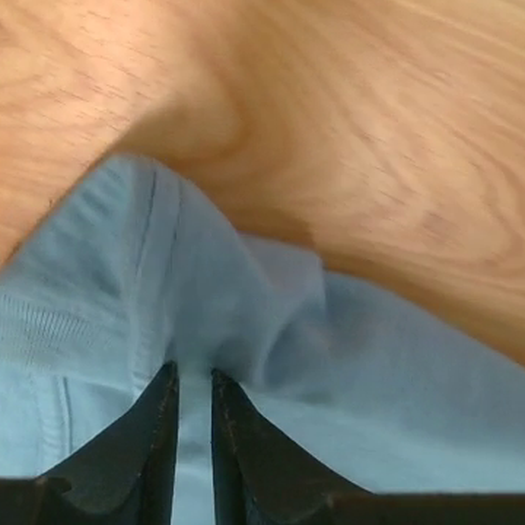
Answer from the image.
Measured at the fingertips, my distance to the fabric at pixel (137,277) is 34 millimeters.
